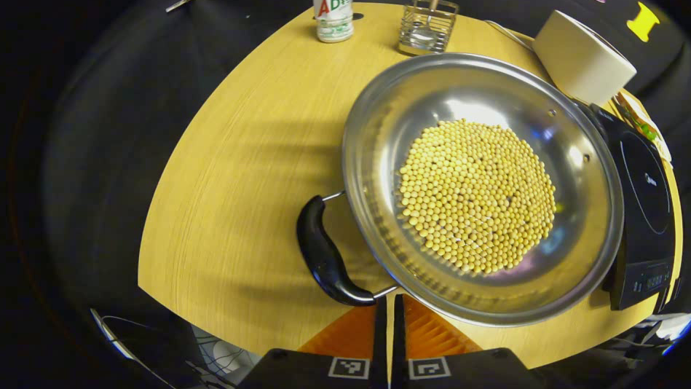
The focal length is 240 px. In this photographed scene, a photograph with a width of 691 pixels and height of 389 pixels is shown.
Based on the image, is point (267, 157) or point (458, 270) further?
point (267, 157)

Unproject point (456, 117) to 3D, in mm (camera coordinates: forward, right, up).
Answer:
(208, 111, 91)

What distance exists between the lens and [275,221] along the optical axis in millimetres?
199

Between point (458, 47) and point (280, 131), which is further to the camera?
point (458, 47)

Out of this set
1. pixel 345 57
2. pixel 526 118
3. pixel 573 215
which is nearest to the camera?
pixel 573 215

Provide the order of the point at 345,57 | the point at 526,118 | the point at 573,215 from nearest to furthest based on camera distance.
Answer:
1. the point at 573,215
2. the point at 526,118
3. the point at 345,57

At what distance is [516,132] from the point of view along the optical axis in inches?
7.84

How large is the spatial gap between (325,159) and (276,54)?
9.70 inches

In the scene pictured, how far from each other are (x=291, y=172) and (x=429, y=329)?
0.18m

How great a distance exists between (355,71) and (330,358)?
32.9cm

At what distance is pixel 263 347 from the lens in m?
0.16

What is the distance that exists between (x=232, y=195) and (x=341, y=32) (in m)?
0.31

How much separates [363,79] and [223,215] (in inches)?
9.49

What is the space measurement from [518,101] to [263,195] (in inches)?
11.48

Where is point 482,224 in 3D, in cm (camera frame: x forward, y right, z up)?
(16.9, 11.3, -2.9)

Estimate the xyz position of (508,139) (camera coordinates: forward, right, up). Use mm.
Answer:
(198, 172, 68)

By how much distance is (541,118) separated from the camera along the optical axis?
0.18 m

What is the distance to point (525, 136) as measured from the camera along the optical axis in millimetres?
196

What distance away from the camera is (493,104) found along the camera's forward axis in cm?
20.0

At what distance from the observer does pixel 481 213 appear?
0.17m

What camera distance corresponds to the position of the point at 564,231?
0.495 ft

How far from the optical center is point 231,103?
261mm

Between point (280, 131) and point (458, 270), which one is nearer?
point (458, 270)
